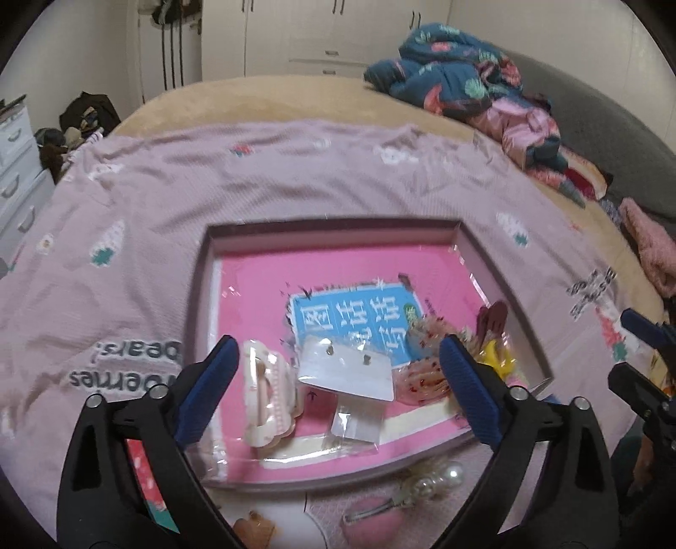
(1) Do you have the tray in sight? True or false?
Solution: True
